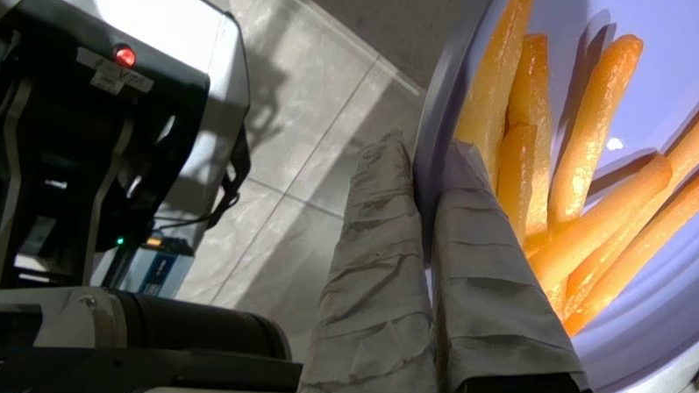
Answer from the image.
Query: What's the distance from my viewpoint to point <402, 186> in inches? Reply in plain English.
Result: Looks like 4.5 inches.
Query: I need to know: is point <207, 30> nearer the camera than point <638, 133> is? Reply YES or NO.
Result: NO
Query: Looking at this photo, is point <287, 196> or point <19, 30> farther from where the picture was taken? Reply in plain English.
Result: Point <287, 196> is the farther one.
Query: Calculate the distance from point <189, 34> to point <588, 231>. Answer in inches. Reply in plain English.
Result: The distance is about 29.1 inches.
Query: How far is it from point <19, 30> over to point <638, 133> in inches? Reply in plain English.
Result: Straight line: 29.4 inches.
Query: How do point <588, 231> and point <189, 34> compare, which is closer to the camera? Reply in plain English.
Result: point <588, 231>
